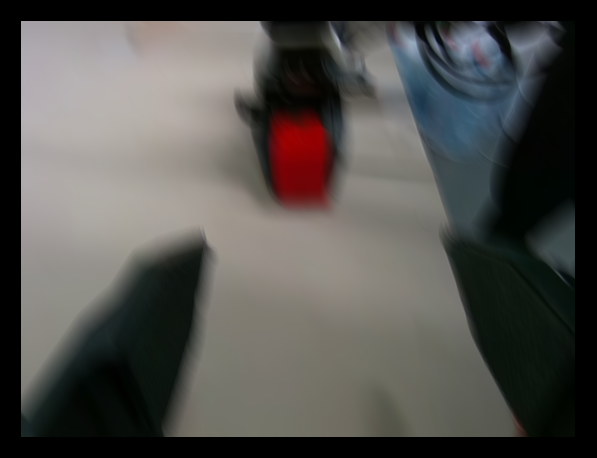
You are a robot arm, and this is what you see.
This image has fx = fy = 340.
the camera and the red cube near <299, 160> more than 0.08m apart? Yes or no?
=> Yes
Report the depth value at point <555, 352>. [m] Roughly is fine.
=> About 0.06m
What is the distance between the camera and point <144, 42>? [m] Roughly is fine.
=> About 0.47m
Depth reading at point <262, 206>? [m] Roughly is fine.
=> About 0.21m
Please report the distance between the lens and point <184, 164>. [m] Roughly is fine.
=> About 0.25m
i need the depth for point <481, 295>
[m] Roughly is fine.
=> About 0.08m
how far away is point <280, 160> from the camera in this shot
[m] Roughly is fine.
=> About 0.20m
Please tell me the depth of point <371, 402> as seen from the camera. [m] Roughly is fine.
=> About 0.13m
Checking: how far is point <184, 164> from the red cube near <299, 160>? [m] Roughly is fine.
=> About 0.10m
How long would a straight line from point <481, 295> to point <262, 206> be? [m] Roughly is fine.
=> About 0.15m
